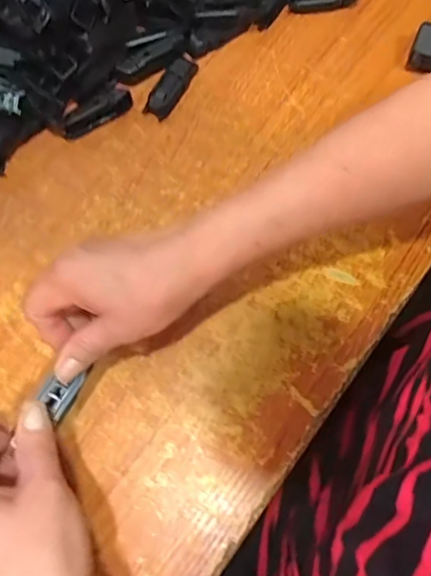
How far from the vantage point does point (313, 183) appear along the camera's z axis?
0.300 metres

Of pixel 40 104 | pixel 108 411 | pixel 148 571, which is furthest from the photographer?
pixel 40 104

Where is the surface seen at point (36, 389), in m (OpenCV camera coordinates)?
(-0.132, 0.075, 0.383)

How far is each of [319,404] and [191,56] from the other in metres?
0.330

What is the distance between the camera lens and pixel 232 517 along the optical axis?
1.155 ft

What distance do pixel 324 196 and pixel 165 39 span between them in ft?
0.848

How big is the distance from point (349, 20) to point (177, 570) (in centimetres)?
48.9

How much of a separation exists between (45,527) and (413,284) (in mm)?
306

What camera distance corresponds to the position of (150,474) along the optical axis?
364mm

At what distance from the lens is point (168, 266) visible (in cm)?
30.7

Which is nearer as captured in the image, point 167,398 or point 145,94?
point 167,398

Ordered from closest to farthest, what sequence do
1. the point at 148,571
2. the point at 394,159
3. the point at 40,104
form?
the point at 394,159
the point at 148,571
the point at 40,104

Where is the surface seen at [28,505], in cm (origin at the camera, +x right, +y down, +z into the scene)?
(-10.2, 11.9, 28.3)

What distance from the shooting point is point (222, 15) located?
1.532 ft

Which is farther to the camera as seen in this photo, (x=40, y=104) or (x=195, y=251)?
(x=40, y=104)

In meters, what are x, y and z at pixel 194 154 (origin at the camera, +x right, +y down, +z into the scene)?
(-0.018, -0.116, 0.449)

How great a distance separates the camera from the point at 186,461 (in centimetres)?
36.6

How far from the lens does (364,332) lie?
0.392 meters

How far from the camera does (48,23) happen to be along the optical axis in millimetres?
424

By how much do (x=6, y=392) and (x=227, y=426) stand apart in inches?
6.47

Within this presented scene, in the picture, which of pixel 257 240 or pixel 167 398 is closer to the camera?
pixel 257 240

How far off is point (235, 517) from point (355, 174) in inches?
9.39

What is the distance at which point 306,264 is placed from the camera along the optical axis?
0.414 metres
